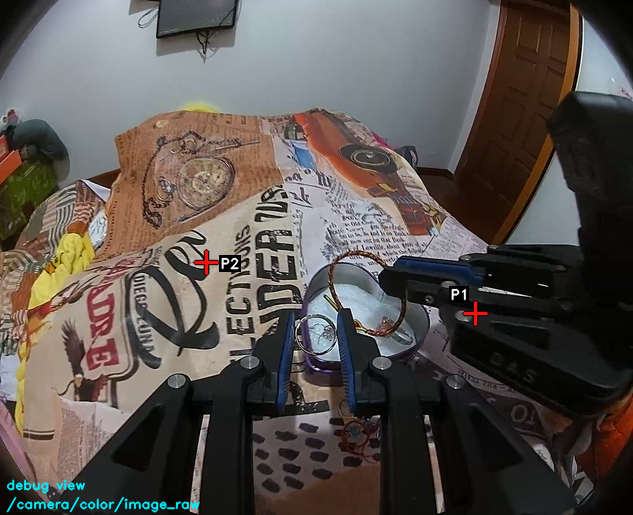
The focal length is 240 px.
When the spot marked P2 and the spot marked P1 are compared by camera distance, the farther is the spot marked P2.
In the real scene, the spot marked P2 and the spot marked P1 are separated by 25 cm, point to point.
